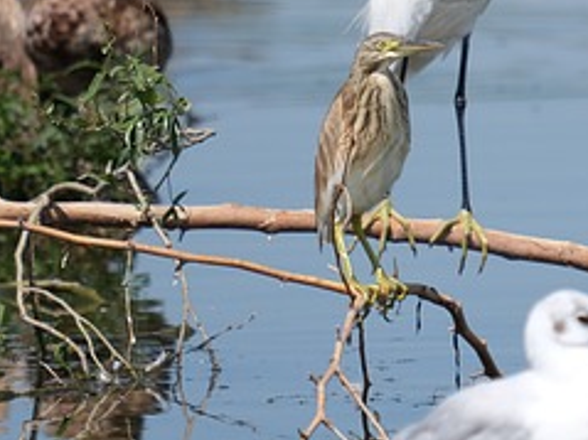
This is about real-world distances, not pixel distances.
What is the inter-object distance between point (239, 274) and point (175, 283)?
0.62m

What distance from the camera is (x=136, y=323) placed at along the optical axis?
26.4m

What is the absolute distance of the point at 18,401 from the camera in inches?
907

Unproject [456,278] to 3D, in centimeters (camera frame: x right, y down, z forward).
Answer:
(77, 28, 2749)

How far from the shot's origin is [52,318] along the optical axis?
26.2 metres

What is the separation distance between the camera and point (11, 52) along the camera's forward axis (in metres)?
34.0

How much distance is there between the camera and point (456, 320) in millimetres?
21645

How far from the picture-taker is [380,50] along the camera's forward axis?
21.6m

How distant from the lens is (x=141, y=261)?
2966 centimetres

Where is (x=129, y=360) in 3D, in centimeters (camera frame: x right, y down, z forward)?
(-67, 57, 2343)

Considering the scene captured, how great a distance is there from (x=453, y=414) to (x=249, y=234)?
13915 mm

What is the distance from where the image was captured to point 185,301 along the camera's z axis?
859 inches

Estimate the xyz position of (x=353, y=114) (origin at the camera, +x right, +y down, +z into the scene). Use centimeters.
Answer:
(22, -39, 2137)

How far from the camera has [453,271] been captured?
1096 inches

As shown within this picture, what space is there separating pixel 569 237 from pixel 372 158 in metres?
7.74
